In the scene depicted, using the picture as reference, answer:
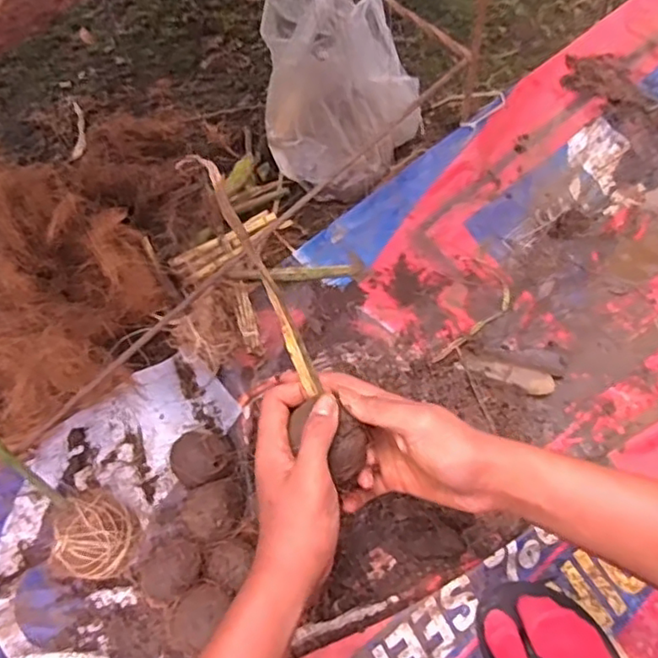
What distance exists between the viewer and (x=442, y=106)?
91.6cm

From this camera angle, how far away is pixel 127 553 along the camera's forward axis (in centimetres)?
66.2

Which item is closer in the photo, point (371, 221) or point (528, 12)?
point (371, 221)

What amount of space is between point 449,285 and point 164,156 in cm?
41.1

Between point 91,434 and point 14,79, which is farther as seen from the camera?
point 14,79

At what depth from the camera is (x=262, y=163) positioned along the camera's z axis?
0.878 meters

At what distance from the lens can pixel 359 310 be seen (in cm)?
79.3

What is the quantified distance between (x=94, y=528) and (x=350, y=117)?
0.537 meters

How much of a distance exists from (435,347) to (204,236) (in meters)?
0.322

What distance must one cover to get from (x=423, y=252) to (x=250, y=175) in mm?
253

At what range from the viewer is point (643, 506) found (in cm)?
39.7

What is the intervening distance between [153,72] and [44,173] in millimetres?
227

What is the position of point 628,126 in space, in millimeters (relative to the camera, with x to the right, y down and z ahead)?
(413, -272, 899)

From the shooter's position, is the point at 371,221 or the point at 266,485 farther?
the point at 371,221

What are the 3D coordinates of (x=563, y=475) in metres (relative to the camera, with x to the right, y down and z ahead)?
(0.158, 0.101, 0.418)

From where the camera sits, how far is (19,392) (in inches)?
27.51

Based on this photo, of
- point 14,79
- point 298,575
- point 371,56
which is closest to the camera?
point 298,575

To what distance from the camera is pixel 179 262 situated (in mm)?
787

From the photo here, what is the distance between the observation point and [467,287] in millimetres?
805

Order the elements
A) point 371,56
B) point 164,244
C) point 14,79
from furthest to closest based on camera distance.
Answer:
point 14,79, point 164,244, point 371,56

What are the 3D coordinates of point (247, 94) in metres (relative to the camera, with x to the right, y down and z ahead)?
(-0.115, -0.325, 0.932)

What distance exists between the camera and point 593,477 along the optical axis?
0.414m

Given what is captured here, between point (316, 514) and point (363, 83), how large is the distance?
1.649 ft
